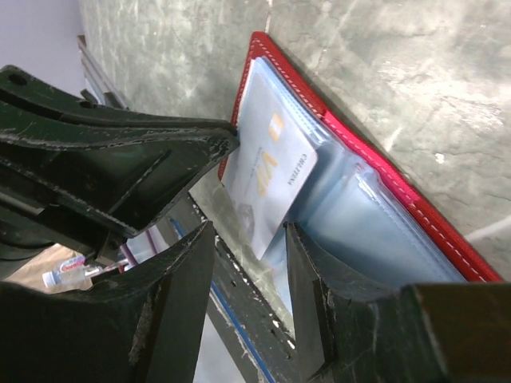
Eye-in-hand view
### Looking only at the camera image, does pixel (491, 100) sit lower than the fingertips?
No.

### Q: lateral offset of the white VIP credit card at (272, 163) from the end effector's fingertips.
Should be 1.0 centimeters to the right.

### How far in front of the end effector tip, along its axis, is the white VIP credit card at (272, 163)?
About 2.0 centimeters.

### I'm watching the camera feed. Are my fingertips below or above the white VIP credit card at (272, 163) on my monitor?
The fingertips appear below the white VIP credit card at (272, 163) in the image.

